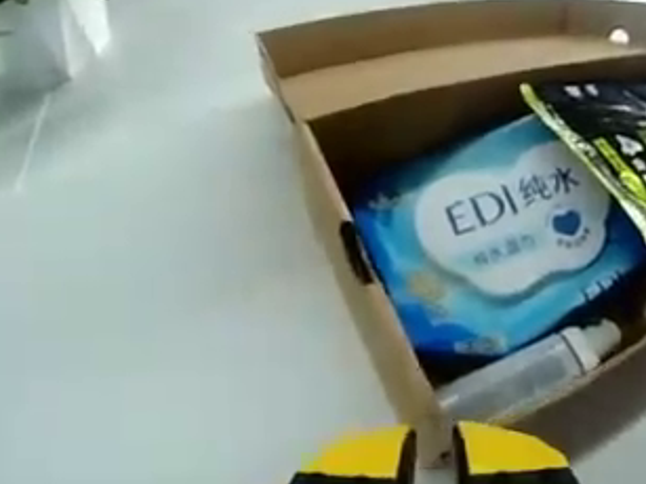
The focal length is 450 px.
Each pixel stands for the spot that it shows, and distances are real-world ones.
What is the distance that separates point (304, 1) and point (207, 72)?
157mm

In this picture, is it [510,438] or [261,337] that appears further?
[261,337]

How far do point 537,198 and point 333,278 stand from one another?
0.12m

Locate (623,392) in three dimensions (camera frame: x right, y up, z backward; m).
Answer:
(0.160, -0.087, -0.193)

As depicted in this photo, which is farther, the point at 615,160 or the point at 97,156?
the point at 97,156

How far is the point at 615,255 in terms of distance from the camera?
0.623 feet

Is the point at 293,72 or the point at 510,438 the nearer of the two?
the point at 510,438

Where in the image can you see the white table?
[19,339]

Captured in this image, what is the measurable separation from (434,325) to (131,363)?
6.95 inches

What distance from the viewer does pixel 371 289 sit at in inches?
5.95

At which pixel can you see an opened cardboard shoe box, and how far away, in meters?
(377, 295), 0.148 meters

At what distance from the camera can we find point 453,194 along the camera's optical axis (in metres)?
0.23

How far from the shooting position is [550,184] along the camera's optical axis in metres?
0.21

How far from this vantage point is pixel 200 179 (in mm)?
313

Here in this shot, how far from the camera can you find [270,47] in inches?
12.53

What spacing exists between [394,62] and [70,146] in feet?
0.98

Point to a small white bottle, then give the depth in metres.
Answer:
[535,371], 0.182 metres

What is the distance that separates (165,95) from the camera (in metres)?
0.38

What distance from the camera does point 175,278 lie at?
270 mm

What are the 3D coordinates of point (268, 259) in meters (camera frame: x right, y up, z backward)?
(-0.034, -0.011, -0.270)
